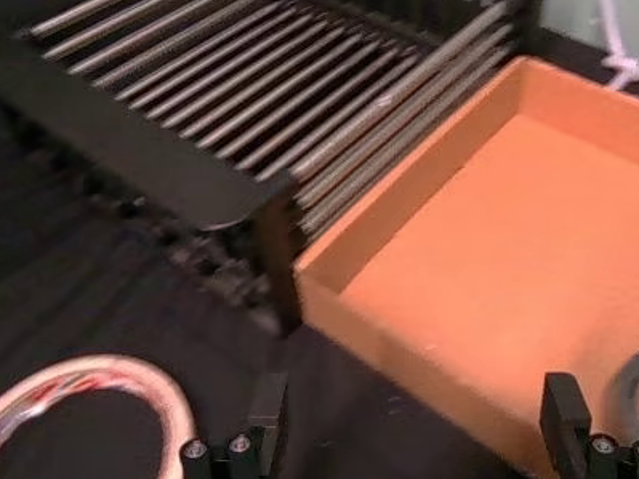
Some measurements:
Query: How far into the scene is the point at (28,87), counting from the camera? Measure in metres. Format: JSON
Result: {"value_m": 0.298}
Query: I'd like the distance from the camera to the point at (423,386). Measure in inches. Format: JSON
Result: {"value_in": 10.2}
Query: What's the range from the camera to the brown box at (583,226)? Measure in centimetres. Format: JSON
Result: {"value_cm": 31.8}
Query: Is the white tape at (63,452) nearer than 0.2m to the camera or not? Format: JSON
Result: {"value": false}
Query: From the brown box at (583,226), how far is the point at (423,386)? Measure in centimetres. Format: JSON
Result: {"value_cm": 13.1}
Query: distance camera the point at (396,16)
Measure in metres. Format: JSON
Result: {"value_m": 0.427}
